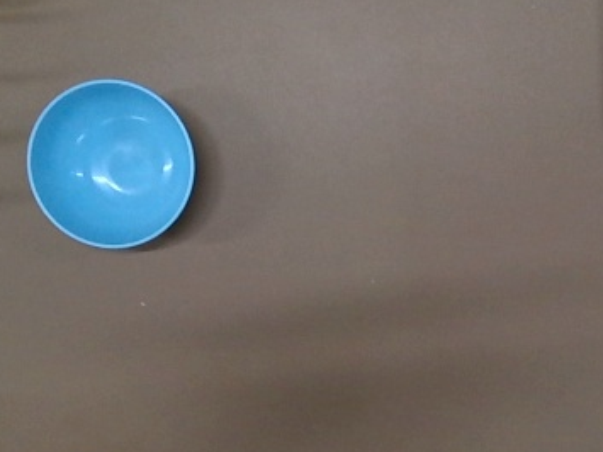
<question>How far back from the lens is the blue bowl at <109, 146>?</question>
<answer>Its depth is about 55.8 centimetres.</answer>
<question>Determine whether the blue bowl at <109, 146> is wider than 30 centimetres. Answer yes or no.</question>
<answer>No</answer>
